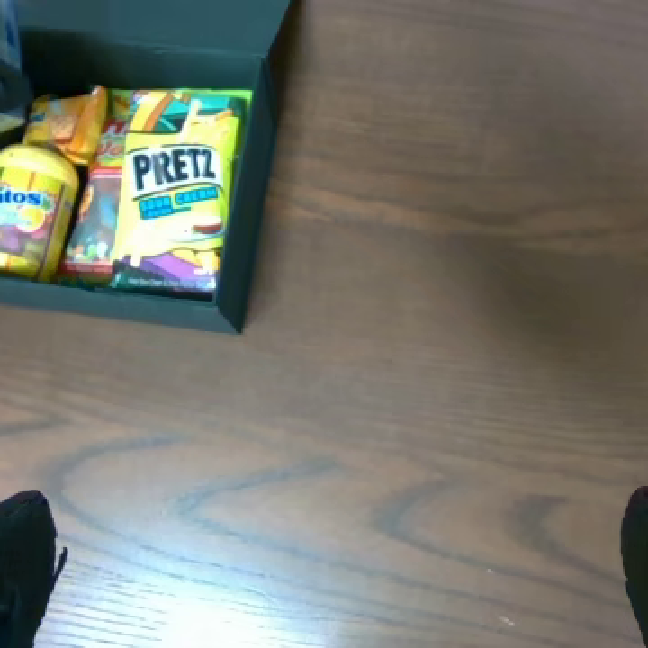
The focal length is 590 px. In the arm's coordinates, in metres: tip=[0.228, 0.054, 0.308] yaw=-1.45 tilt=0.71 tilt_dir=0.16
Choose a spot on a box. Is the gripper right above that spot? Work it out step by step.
Box: at (116, 44)
Spot straight below the gripper: (343, 498)
Offset right in the image ≈ -0.159 m
Offset up in the image ≈ 0.301 m
Image right, in the arm's axes = (cos(yaw), sin(yaw)) = (cos(-1.45), sin(-1.45)) = (0.121, -0.993)
Image up, in the arm's axes = (-sin(yaw), cos(yaw)) = (0.993, 0.121)
Move = offset right × image right + offset up × image up = -0.159 × (0.121, -0.993) + 0.301 × (0.993, 0.121) = (0.280, 0.194) m
Goal = tip + move = (0.228, 0.054) + (0.280, 0.194) = (0.508, 0.248) m
Distance to move = √(0.280² + 0.194²) = 0.341 m
Lined up (within 0.02 m)? 0.341 ≥ 0.02, so no
